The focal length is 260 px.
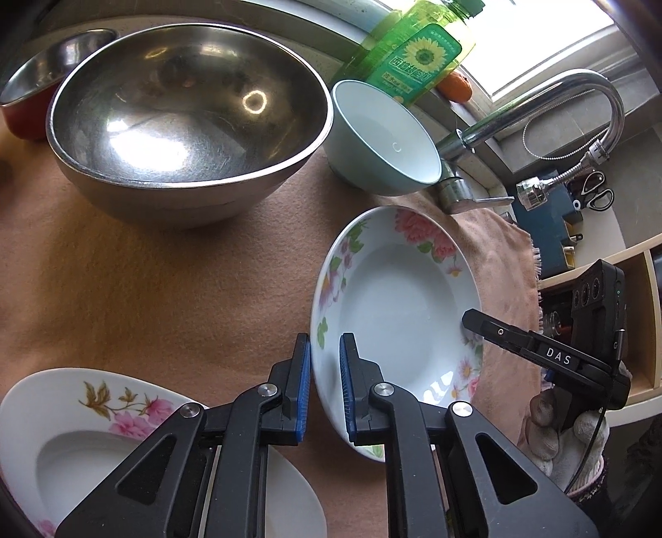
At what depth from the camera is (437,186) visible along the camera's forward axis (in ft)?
0.839

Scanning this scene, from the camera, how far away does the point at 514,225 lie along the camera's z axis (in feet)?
1.300

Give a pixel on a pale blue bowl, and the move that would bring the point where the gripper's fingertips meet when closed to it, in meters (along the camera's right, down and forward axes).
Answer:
(384,136), offset (0.051, -0.156, 0.066)

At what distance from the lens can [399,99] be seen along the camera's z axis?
233mm

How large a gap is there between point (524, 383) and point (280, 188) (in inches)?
18.73

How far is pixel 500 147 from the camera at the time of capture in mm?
460

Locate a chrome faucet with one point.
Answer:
(519,110)

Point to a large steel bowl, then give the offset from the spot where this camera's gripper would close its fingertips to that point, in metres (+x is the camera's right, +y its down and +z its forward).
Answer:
(186, 115), offset (-0.083, -0.129, -0.018)

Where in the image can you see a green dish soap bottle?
[418,50]

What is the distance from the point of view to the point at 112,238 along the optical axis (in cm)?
9.8

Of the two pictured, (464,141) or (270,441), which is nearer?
(270,441)

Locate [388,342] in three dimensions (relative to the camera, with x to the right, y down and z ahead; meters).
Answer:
(0.043, 0.046, 0.167)

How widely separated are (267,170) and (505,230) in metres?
0.452

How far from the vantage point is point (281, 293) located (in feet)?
0.467

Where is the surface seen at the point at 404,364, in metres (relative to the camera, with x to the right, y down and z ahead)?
(0.055, 0.065, 0.168)

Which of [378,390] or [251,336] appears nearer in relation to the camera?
[378,390]

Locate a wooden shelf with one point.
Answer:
[645,315]

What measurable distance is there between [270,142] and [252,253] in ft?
0.206

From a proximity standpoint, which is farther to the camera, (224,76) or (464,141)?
(464,141)

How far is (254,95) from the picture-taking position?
0.118m

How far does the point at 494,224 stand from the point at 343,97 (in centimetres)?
32.6

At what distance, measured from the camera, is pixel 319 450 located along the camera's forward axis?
5.02 inches

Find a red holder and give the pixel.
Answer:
(37,86)
